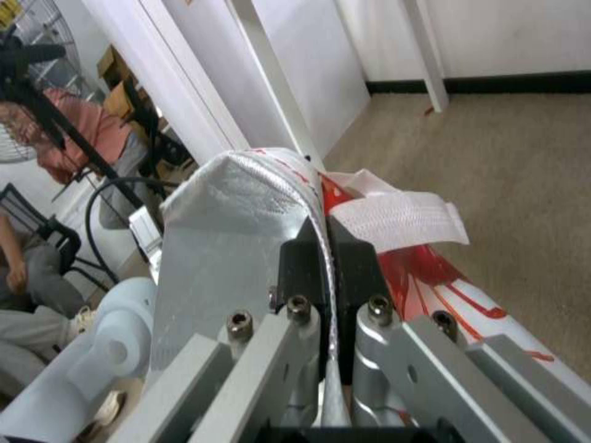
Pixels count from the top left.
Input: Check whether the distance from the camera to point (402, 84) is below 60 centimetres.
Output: no
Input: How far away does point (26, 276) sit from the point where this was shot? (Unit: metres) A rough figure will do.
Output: 1.49 metres
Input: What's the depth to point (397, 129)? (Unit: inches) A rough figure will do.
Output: 48 inches
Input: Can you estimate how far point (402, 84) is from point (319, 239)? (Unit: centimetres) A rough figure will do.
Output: 136 centimetres
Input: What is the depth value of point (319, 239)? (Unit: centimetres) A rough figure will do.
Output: 12 centimetres
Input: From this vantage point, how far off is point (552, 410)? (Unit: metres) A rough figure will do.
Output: 0.06 metres
